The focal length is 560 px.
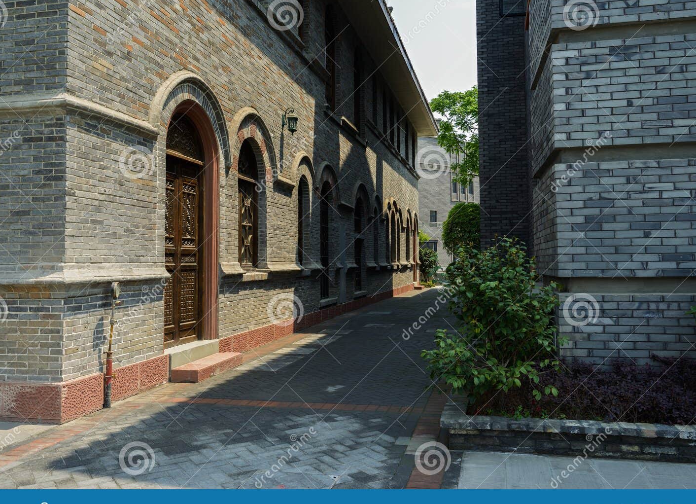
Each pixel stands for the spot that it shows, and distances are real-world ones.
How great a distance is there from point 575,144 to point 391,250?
19.5 metres

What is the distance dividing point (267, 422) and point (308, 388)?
1.56 metres

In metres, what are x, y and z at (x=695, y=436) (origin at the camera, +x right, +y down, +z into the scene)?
(2.65, 1.41, 4.27)

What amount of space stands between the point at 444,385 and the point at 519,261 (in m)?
2.73

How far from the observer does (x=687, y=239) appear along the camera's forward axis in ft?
17.2

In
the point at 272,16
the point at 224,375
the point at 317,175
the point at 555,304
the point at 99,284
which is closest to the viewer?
the point at 555,304

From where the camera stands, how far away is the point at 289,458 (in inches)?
188

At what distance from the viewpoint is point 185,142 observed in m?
8.66

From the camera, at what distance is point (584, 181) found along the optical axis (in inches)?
215

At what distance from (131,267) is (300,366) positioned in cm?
314

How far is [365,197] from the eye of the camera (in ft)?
65.1

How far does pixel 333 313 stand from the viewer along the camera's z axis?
52.1ft

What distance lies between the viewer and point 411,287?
99.2 ft

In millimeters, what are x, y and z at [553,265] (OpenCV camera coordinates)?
(2089, 133, 5706)

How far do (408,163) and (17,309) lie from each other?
2545 cm

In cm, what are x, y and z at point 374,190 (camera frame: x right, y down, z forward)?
(102, -233, 2125)

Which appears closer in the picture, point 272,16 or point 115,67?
point 115,67

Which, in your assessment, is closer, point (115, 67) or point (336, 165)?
point (115, 67)

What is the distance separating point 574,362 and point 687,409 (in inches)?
41.7

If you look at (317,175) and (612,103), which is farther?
(317,175)

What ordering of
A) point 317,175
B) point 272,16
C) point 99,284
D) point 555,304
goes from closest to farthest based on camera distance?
point 555,304 → point 99,284 → point 272,16 → point 317,175

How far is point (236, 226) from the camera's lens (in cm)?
982

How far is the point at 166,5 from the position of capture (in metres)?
7.83
